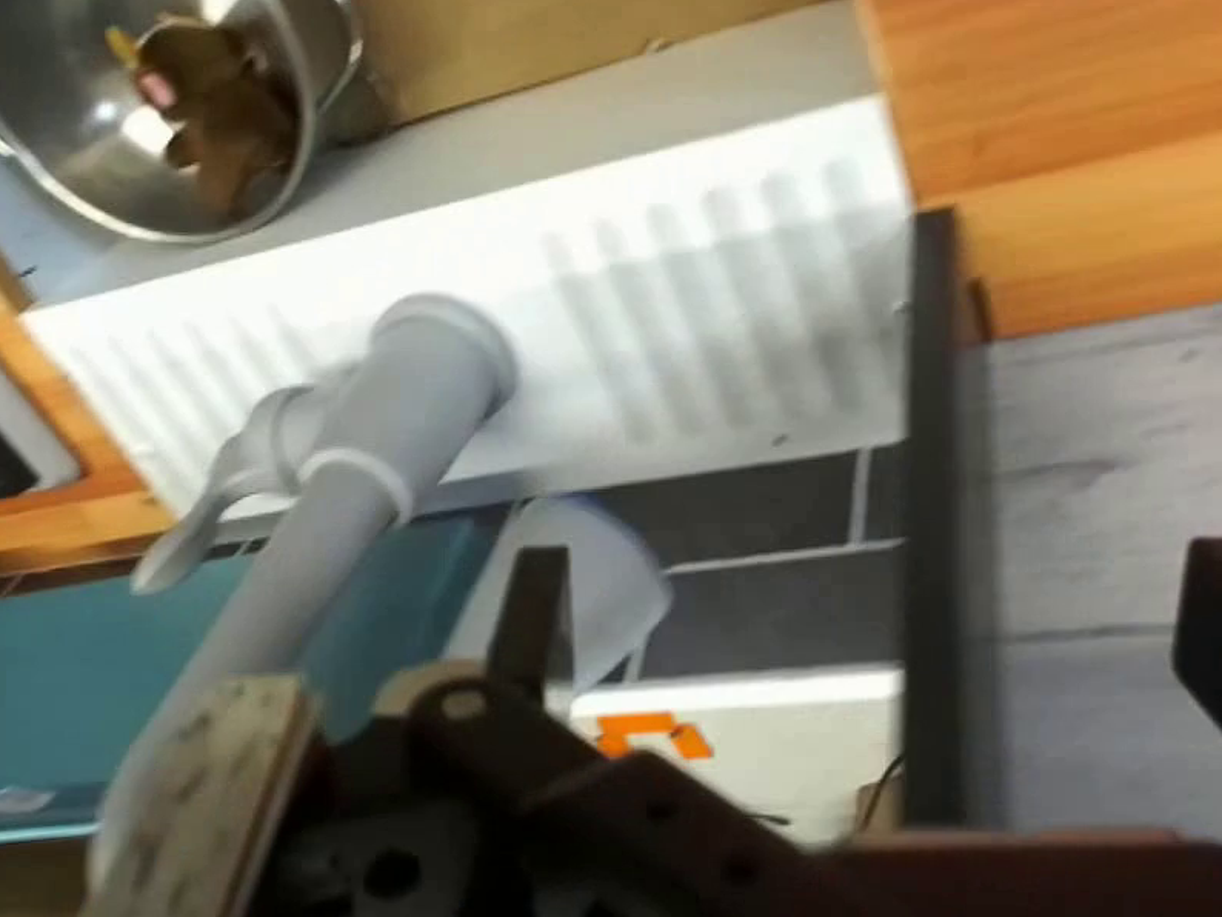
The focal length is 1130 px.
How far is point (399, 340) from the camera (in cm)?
36.0
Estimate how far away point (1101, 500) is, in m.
0.26
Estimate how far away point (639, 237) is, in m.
0.34
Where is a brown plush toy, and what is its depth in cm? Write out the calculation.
Location: (193, 63)
Endpoints: (171, 123), (262, 61)
Span in the image = sqrt((262 - 171)^2 + (123 - 61)^2) = 110 px
Real span ≈ 3.9 cm
Depth = focal length * real span / span in the image = 1130 * 3.9 / 110 = 40.1 cm
